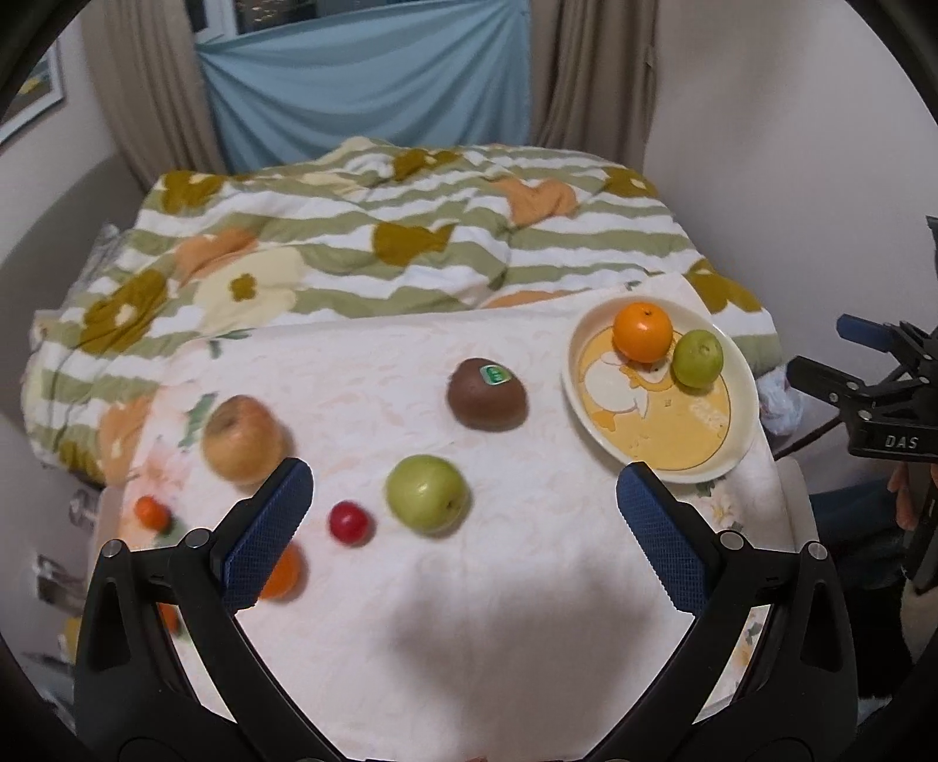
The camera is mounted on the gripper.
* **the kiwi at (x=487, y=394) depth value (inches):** 11
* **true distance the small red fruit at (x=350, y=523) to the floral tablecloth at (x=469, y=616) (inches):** 4
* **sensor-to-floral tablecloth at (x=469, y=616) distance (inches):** 8
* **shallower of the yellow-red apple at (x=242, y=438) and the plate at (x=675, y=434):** yellow-red apple
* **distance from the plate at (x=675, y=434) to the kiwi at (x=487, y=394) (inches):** 7
